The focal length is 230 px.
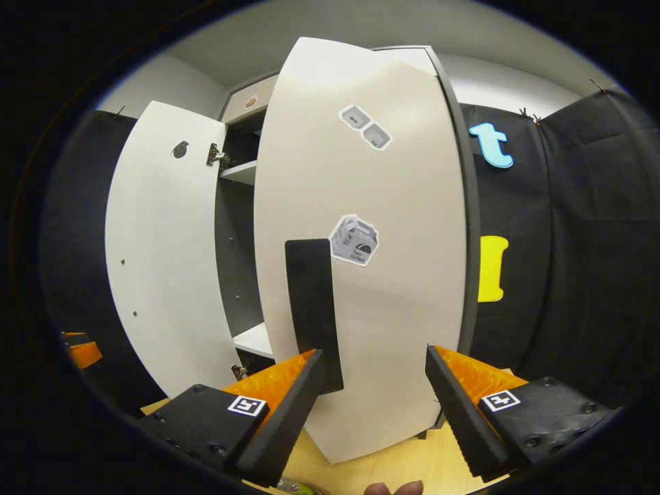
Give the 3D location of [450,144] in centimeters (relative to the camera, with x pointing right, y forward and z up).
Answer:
(16.1, 24.2, 16.7)

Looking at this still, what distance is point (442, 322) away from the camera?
10.16 inches

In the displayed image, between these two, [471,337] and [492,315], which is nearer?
[471,337]

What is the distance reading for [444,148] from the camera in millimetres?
245

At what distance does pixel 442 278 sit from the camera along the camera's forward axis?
256 millimetres

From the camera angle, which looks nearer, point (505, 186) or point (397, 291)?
point (397, 291)

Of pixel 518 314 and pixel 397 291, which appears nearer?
pixel 397 291

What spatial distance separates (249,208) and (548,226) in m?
1.21

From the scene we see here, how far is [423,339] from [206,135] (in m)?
0.62

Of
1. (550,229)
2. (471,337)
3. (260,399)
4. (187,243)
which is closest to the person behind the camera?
(260,399)

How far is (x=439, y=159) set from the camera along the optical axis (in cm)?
24.8

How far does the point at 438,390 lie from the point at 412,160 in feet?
0.94

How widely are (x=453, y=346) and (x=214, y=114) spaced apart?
2.622 ft

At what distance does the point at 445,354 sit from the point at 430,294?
0.16 metres

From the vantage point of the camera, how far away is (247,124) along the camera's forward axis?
456mm

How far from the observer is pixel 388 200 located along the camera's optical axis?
265 mm

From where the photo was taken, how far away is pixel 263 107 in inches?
15.52

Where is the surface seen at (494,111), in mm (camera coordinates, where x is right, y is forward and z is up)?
(818, 703, 849)

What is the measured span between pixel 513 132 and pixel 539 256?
73.2 cm

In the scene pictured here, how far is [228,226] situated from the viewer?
0.50 metres

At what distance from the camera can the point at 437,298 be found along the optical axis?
0.848ft

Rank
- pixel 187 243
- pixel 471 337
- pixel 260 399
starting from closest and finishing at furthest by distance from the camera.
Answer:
pixel 260 399
pixel 471 337
pixel 187 243

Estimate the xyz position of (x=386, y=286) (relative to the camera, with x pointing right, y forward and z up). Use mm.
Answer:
(72, 272, -57)
